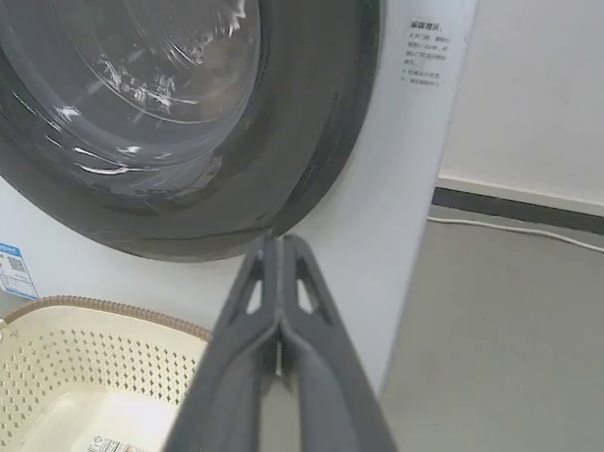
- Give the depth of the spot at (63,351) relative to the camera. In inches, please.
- 23.8 in.
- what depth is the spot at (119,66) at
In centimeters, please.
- 49.8 cm.
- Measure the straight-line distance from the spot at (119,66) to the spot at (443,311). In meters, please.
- 0.615 m.
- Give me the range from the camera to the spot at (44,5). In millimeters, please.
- 475 mm.
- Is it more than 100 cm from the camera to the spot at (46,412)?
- Nope.
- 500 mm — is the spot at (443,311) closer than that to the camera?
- Nope.
